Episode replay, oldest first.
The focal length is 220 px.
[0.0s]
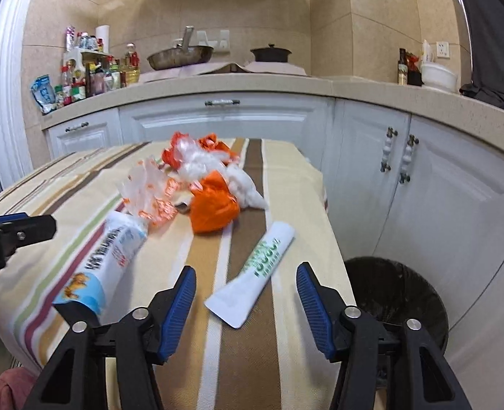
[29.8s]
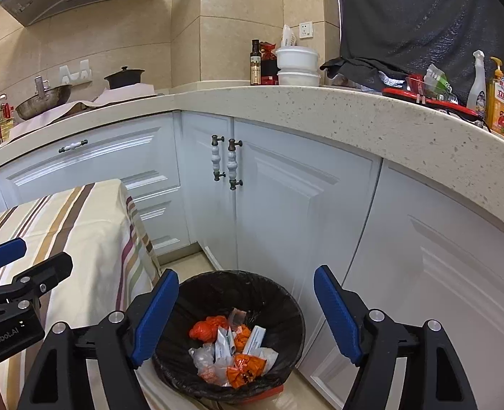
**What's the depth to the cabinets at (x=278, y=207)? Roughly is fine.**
It's roughly 16 inches from the lens.

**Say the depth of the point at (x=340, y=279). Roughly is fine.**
I'd estimate 13 inches.

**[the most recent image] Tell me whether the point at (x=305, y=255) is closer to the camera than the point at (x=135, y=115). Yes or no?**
Yes

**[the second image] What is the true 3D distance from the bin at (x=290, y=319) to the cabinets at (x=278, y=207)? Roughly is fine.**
My estimate is 8 inches.

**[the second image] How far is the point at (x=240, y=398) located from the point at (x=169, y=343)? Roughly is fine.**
Approximately 7 inches.

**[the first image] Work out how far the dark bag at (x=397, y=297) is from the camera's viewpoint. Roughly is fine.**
About 15 inches.

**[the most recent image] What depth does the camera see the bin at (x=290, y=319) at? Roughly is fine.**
About 14 inches.

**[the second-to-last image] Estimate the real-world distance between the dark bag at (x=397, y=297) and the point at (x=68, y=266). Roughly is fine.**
Looks like 22 inches.

